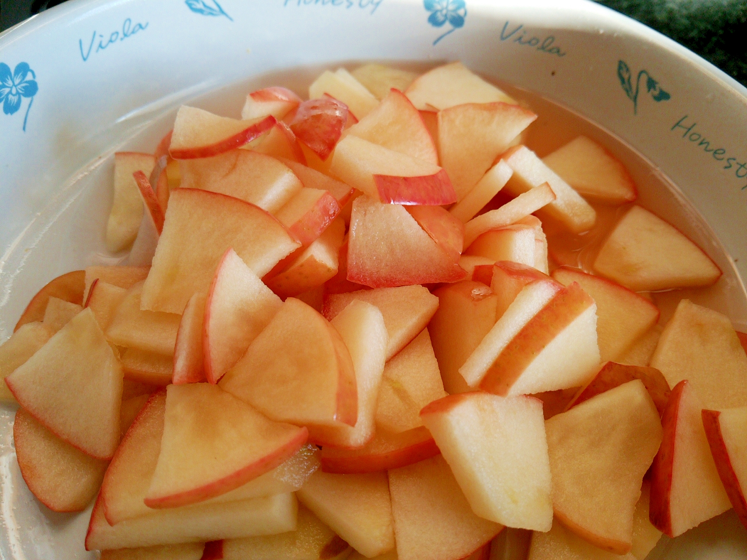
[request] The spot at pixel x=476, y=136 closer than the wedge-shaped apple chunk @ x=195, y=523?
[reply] Nope.
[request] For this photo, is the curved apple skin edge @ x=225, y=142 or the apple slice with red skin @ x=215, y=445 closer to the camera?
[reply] apple slice with red skin
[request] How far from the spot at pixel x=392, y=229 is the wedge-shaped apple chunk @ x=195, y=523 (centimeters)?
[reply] 8.2
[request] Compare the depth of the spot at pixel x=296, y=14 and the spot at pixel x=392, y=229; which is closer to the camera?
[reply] spot at pixel x=392, y=229
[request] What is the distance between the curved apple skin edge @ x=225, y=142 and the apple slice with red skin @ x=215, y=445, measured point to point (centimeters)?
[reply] 8.1
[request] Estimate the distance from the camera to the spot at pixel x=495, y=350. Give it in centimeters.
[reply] 15.6
